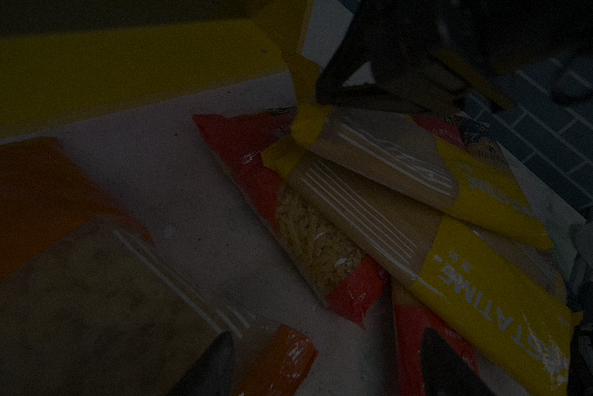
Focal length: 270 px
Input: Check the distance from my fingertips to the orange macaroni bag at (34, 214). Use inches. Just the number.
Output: 6.5
